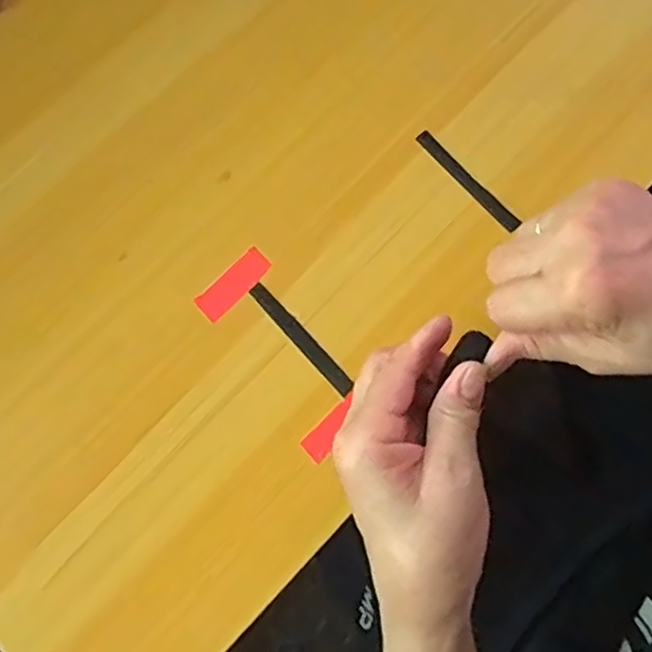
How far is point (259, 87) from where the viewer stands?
45.4 centimetres

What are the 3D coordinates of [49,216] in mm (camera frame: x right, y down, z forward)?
(-183, -78, 450)

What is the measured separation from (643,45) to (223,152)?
0.306 m

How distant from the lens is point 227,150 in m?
0.458

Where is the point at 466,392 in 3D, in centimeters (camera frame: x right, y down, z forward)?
(6.6, 2.8, 30.5)

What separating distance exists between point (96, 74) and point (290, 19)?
143 mm

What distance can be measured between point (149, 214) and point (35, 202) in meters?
0.074

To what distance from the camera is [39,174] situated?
17.86 inches

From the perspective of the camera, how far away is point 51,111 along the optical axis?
46.0 centimetres

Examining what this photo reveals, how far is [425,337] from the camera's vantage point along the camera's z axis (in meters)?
0.325

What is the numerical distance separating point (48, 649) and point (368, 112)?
1.235 feet

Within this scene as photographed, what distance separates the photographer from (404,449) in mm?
297

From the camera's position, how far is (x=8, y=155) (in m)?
0.455

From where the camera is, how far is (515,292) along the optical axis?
0.274 metres

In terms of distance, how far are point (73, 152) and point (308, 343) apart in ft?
0.717

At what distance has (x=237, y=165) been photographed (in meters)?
0.461

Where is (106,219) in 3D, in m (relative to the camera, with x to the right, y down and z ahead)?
(-0.147, -0.076, 0.451)

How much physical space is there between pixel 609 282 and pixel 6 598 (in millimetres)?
355
